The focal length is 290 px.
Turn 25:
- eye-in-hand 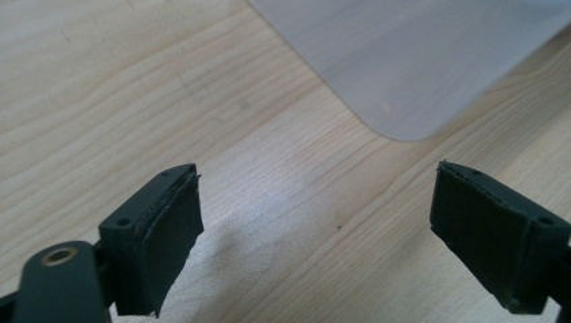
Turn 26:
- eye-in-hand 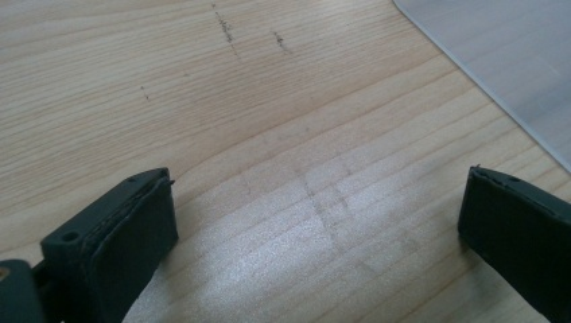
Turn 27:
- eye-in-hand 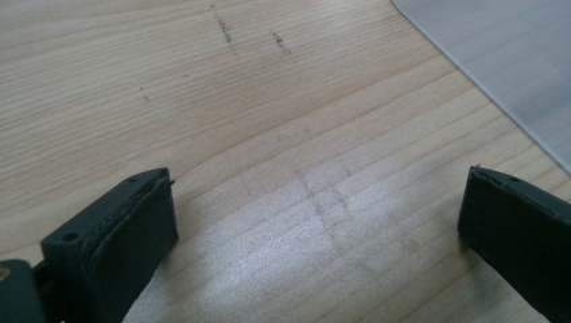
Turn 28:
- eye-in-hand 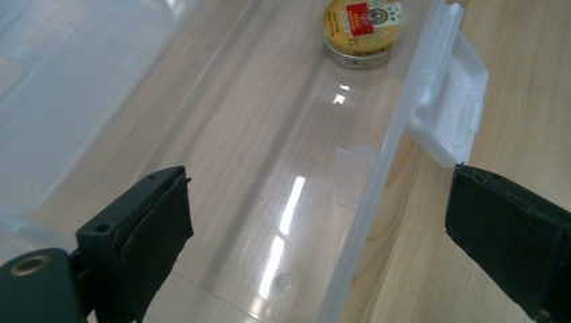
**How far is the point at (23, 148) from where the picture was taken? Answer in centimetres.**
28 centimetres

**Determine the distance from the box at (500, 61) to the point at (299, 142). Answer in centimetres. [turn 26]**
10 centimetres

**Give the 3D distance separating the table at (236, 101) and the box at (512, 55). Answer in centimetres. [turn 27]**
12 centimetres

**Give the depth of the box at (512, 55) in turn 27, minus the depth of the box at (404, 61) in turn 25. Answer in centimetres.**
-5 centimetres

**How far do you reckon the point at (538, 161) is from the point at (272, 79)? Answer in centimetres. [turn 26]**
10 centimetres

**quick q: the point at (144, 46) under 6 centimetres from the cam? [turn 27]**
No

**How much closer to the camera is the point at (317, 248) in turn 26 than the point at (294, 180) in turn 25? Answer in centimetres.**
5 centimetres

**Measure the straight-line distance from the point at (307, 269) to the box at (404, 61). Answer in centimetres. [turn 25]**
13 centimetres

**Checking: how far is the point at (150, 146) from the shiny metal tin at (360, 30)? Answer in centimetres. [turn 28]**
20 centimetres

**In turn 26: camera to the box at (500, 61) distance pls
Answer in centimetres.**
13 centimetres

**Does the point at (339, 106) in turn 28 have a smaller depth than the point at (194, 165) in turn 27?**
No

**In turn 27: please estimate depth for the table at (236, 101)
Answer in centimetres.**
12 centimetres

